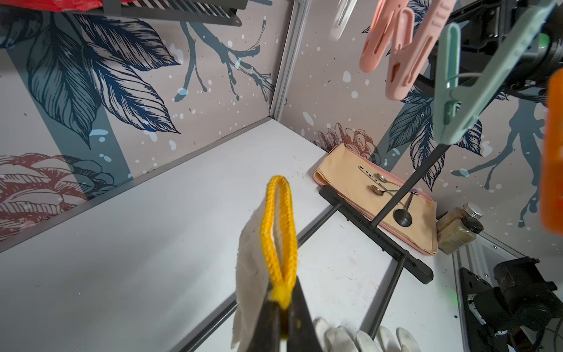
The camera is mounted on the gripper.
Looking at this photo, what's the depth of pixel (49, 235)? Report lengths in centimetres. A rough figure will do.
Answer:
33 centimetres.
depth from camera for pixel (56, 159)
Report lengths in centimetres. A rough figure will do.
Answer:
35 centimetres.
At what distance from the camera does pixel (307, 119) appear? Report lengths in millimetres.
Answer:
818 millimetres.
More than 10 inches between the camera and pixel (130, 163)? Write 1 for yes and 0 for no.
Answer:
1
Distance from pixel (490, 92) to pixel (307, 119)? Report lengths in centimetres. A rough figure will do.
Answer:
70 centimetres.
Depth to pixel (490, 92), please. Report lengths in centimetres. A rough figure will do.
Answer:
13 centimetres.
